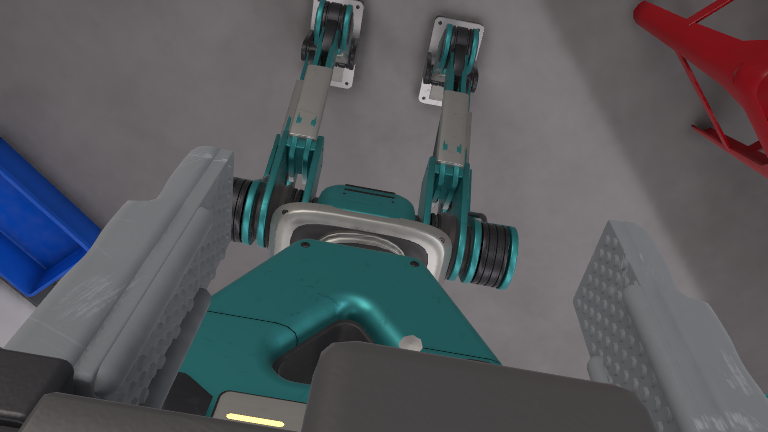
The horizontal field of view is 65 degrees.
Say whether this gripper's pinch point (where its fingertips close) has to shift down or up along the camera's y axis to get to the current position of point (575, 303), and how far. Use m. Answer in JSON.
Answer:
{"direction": "down", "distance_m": 0.020}

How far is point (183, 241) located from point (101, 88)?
1.594m

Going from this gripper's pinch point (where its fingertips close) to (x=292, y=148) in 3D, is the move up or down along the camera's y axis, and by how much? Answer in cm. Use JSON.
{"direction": "up", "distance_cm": 9.2}

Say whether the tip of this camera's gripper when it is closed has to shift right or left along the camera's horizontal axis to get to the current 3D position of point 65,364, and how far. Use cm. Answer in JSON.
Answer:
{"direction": "left", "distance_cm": 5.2}

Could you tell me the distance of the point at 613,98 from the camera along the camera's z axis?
57.21 inches

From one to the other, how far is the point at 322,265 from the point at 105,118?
1257 millimetres

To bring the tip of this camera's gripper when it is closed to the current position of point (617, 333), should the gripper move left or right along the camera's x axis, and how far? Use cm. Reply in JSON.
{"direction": "right", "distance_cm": 4.5}

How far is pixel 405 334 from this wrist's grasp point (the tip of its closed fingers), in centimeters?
34.2

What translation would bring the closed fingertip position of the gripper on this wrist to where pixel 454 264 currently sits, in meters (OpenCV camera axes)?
(0.079, 0.056, 0.584)

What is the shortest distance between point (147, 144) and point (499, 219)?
96.9cm

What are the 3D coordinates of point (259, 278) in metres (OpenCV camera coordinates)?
(-0.106, 0.053, 0.513)

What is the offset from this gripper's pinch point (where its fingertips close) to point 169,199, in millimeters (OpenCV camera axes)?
(-52, -7, -33)

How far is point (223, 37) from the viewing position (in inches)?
56.40

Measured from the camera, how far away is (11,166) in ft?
5.211

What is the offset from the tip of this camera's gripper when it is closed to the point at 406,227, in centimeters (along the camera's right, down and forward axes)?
(1.8, 1.0, 53.0)

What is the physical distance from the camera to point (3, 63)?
1502 mm

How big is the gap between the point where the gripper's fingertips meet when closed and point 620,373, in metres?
0.060

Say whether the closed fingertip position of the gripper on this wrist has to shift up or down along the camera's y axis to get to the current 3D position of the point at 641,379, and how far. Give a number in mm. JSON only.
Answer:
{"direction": "down", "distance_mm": 30}

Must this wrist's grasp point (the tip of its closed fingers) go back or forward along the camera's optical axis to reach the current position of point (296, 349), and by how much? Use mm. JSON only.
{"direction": "forward", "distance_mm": 323}

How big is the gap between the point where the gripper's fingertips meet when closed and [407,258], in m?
0.419
